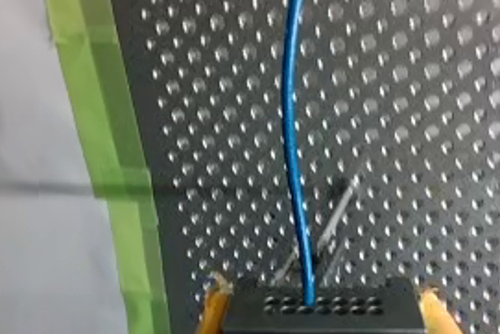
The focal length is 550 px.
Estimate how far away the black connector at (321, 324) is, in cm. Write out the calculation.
True size ≈ 4.1 cm
Endpoints: (223, 327), (421, 322)
Size in the image = √((421 − 223)² + (327 − 322)²) = 198 px
Distance from the camera = focal length × true size / size in the image = 550 × 4.1 / 198 = 11.4 cm
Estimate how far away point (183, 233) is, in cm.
43.8
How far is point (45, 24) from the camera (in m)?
0.396
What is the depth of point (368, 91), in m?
0.366
